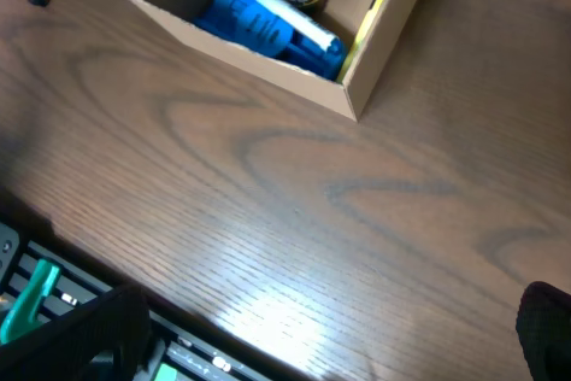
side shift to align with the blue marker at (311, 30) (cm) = left: 1.7
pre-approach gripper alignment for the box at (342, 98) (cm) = right: 0.8, up: 0.1
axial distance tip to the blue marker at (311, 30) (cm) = 26.8
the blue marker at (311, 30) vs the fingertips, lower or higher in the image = higher
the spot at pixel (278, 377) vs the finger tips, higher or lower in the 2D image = lower
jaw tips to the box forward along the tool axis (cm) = 20.7
